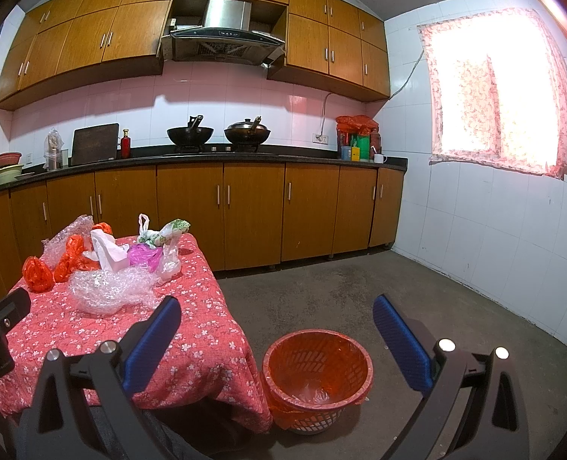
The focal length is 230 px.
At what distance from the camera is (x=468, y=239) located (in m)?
1.31

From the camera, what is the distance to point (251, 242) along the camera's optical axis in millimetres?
1436

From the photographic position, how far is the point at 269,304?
3.940 feet

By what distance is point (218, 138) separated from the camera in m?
1.68

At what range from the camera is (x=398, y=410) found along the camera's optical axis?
0.55 meters

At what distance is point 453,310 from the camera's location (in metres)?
1.07

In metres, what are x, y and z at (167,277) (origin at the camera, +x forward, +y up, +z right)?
(0.422, -0.096, -0.234)

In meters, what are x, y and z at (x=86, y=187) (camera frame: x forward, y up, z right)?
(0.919, 0.239, -1.082)

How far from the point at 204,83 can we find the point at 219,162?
2.909 ft

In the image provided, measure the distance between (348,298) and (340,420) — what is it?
2.554ft

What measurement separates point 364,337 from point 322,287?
487 millimetres

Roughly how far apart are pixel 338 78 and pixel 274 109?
61.6 centimetres

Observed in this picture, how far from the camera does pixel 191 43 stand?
1.10 metres

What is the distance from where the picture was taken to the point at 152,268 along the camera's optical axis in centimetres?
38.4

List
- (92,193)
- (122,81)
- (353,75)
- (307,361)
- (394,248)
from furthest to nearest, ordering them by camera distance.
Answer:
(394,248)
(353,75)
(122,81)
(92,193)
(307,361)

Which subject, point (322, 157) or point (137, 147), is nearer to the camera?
point (137, 147)

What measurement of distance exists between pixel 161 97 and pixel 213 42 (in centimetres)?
58.9

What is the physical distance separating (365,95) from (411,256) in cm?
158.2

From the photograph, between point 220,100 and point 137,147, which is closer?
point 137,147

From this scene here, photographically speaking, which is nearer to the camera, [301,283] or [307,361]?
[307,361]

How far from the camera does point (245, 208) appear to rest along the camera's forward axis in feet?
4.46

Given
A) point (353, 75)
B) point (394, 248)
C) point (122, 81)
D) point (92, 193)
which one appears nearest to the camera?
point (92, 193)

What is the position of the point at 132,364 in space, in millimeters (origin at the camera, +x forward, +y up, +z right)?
(59, -48, -54)
